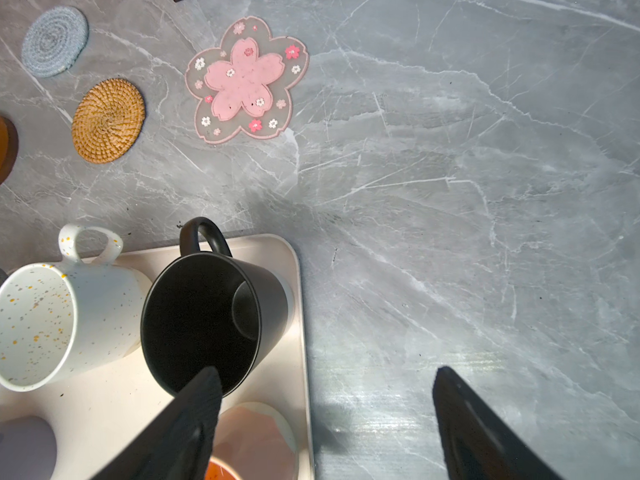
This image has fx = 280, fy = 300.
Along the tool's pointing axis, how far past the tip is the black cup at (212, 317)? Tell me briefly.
The black cup at (212, 317): 130 mm.
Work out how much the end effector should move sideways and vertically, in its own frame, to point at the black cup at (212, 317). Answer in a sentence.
Move 99 mm left and 100 mm down.
